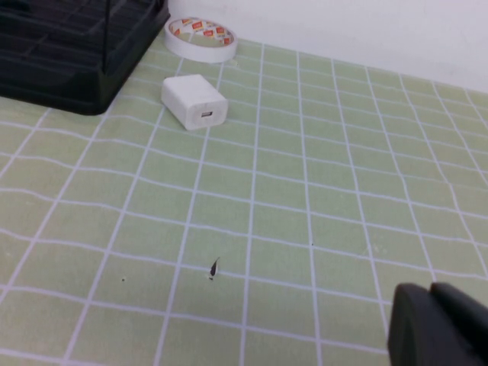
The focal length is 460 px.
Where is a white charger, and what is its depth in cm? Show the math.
Location: (188, 95)
Edge pixels: (169, 78), (216, 124)
Size in the image = √((216 − 169)² + (124 − 78)²) = 66 px
True size ≈ 6.7 cm
Distance = focal length × true size / size in the image = 460 × 6.7 / 66 = 46.7 cm
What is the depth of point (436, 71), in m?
0.686
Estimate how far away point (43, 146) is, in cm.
39.0
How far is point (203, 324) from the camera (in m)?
0.293
